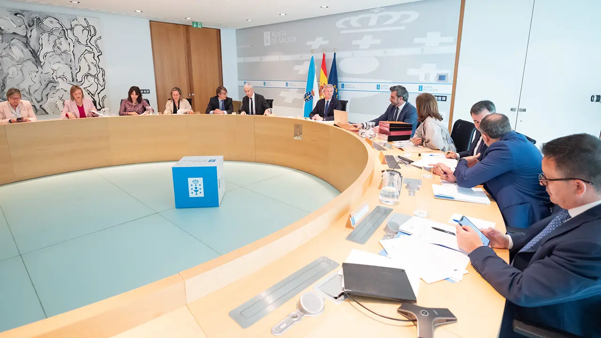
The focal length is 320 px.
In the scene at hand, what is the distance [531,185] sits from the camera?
201 centimetres

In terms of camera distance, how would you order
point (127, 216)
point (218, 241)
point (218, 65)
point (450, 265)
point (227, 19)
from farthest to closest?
point (218, 65), point (227, 19), point (127, 216), point (218, 241), point (450, 265)

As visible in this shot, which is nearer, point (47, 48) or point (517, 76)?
point (517, 76)

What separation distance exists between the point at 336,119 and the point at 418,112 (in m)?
1.08

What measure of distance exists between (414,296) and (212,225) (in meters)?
2.34

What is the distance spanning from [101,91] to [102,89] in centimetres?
5

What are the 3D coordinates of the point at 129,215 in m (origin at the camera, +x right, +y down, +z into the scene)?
(-1.73, 0.47, 3.21)

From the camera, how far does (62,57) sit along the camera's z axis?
6.28 meters

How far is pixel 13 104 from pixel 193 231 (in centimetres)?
363

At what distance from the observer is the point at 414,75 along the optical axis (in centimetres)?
586

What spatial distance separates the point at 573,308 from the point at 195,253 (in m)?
2.27

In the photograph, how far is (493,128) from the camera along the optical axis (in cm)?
214

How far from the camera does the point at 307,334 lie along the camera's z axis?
88 centimetres

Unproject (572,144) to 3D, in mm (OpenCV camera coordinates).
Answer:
(960, -85, 1126)

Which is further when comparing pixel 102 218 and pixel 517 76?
pixel 517 76

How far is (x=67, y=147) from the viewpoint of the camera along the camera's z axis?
444cm

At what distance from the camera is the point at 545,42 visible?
4.61 meters

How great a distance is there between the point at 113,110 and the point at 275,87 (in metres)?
3.84

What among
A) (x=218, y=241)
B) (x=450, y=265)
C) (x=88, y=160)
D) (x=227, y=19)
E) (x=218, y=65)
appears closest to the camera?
(x=450, y=265)

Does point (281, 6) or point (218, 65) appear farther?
point (218, 65)

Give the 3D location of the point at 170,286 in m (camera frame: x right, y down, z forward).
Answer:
(-0.37, 0.33, 0.90)

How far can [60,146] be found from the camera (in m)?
4.38

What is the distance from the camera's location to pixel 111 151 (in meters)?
4.79
